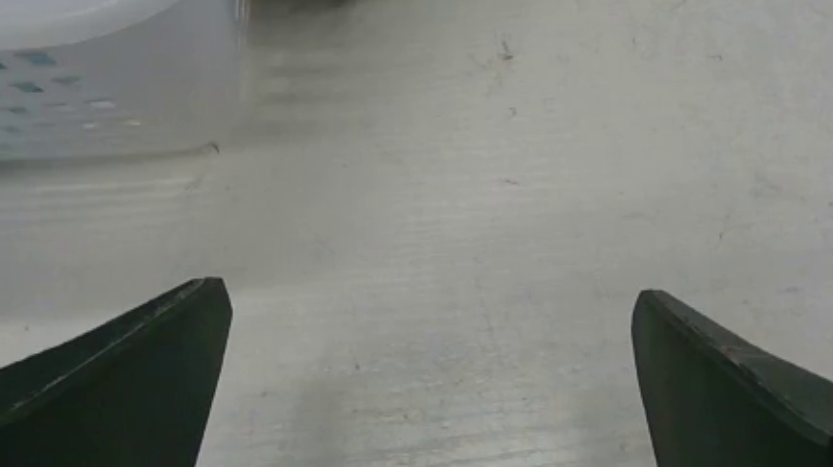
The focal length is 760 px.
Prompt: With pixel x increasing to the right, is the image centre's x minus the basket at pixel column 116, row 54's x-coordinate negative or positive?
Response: positive

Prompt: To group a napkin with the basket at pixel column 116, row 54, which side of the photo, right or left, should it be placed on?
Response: left

